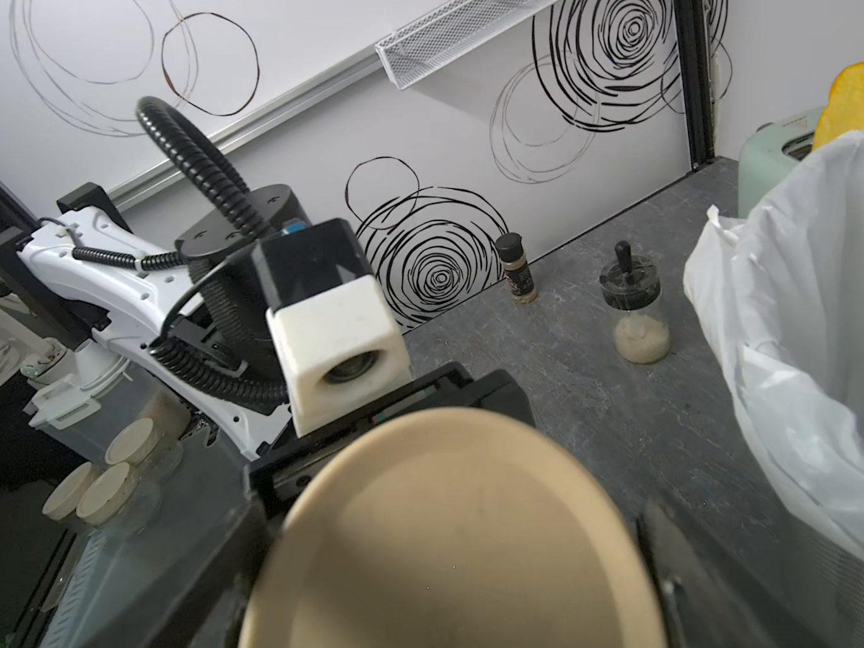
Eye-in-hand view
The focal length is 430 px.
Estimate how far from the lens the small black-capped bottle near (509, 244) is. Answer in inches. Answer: Approx. 24.9 inches
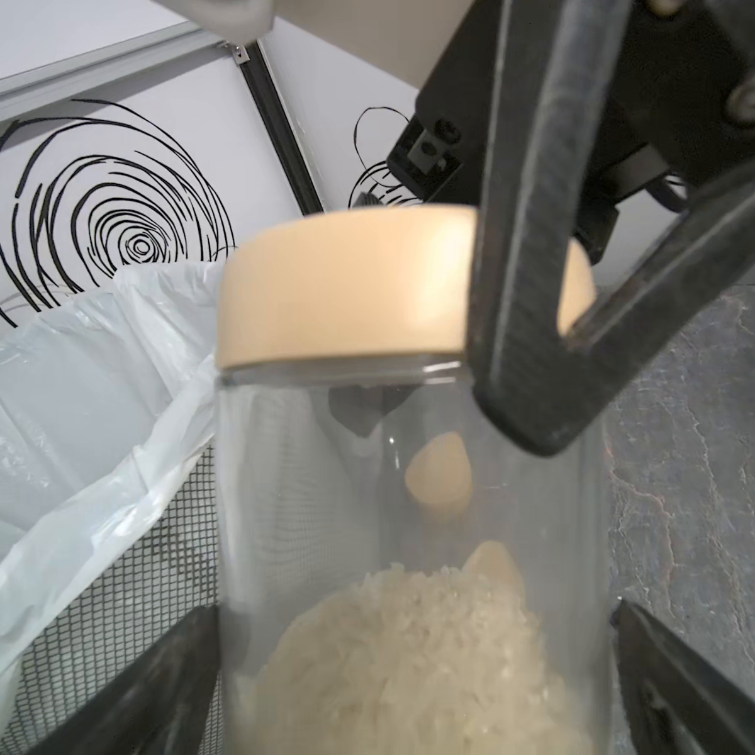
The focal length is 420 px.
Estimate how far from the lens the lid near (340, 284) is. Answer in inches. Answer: Approx. 2.3 inches
